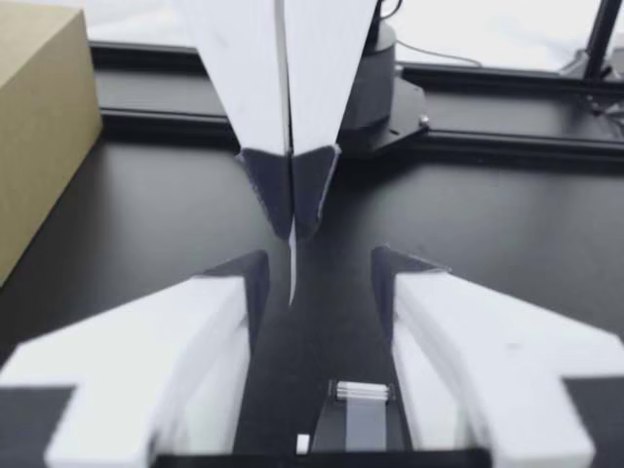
Q: What's the 3D distance the surface at (576, 141) to the surface at (450, 185)?
a. 10 in
b. 6 in
c. 2 in
d. 3 in
A: b.
Q: What's the 3D distance the surface at (437, 251) to the surface at (164, 207)?
a. 9 in
b. 13 in
c. 6 in
d. 18 in
A: a.
Q: What's the 3D distance the surface at (348, 367) to the surface at (428, 208)?
a. 1 in
b. 2 in
c. 4 in
d. 8 in
A: d.
